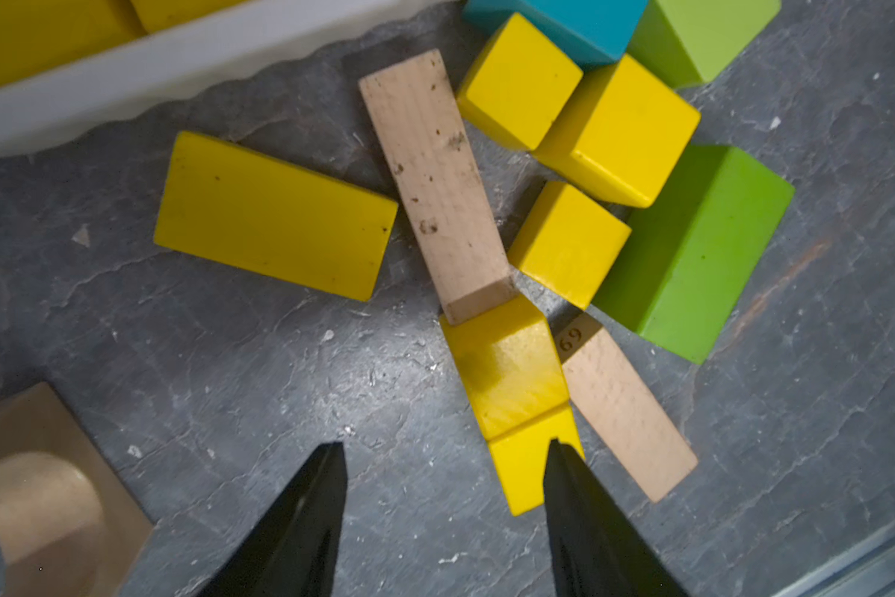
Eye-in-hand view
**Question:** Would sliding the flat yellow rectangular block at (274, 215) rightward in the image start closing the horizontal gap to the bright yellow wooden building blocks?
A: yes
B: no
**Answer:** A: yes

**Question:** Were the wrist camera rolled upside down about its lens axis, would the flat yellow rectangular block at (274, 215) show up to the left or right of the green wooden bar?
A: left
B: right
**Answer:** B: right

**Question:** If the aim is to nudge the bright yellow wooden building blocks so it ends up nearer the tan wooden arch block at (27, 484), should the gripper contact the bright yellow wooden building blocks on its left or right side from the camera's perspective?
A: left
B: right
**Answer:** B: right

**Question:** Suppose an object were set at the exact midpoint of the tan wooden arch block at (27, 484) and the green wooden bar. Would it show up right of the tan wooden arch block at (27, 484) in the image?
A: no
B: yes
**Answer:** B: yes

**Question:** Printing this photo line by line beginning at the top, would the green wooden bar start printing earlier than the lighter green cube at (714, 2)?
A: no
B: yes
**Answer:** A: no

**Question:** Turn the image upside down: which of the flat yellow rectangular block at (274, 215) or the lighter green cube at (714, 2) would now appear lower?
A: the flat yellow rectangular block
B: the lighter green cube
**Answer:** B: the lighter green cube

